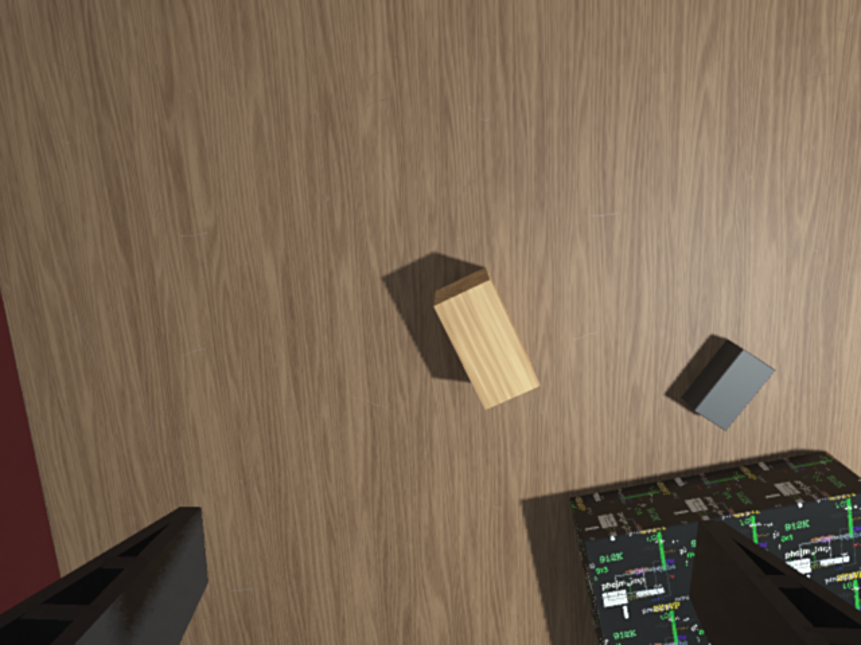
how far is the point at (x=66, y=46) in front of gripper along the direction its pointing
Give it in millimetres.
342 millimetres
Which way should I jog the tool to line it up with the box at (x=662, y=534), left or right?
right
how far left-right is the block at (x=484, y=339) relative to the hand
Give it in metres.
0.021 metres right
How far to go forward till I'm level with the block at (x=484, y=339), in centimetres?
29.0 centimetres
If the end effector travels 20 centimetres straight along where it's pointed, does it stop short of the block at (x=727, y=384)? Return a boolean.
true
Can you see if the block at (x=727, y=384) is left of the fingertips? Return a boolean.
false
